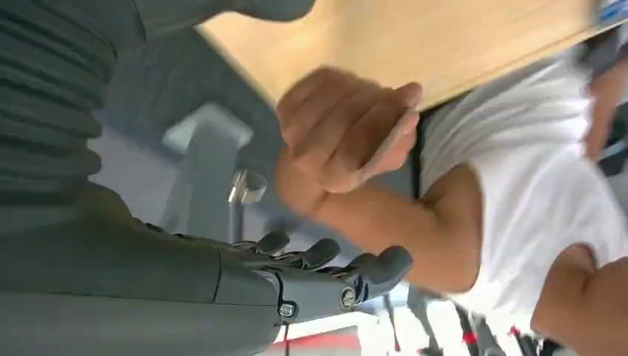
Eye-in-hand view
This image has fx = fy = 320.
At what distance from the camera does the spot at column 201, row 83 appear?
4.3ft

Need depth of the spot at column 200, row 72 from the camera.
4.1ft

Which of these is closer to the viewer: the spot at column 156, row 87 or the spot at column 269, row 71?
The spot at column 269, row 71

Estimate the camera's range to the spot at column 316, row 236.
9.4ft

